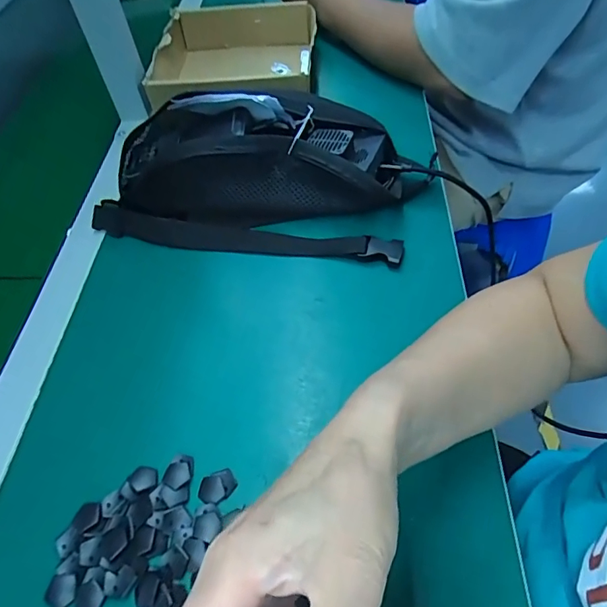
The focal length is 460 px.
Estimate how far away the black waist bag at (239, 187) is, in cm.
45.9
